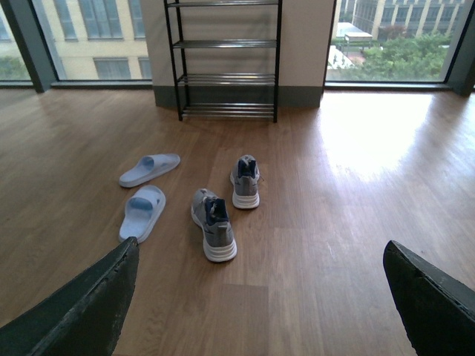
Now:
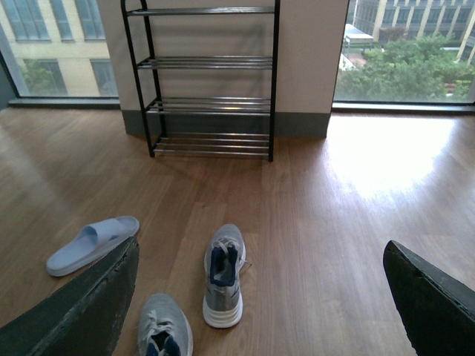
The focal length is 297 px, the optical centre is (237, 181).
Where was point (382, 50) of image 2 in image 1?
[381, 48]
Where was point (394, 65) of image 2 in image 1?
[393, 63]
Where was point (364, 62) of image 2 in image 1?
[363, 60]
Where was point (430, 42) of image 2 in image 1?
[428, 40]
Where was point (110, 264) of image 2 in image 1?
on the gripper
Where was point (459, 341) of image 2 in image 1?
on the gripper
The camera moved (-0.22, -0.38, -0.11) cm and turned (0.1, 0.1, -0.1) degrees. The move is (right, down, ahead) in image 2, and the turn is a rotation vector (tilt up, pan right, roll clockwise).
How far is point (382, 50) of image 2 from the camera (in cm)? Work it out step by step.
Same point in image 1: (381, 48)
Lens distortion: small
Corrected for the turn = (381, 48) rotated by (-0.1, -0.1, 0.1) degrees = (380, 49)
Parallax in x = 380 - 382 = -2 px, too small to triangulate
Depth by eye ≈ 149.2 cm
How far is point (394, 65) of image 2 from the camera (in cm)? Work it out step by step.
Same point in image 1: (393, 63)
Lens distortion: small
Corrected for the turn = (393, 63) rotated by (-0.1, -0.1, 0.1) degrees = (392, 64)
Parallax in x = 392 - 394 = -2 px, too small to triangulate
Depth by eye ≈ 152.5 cm
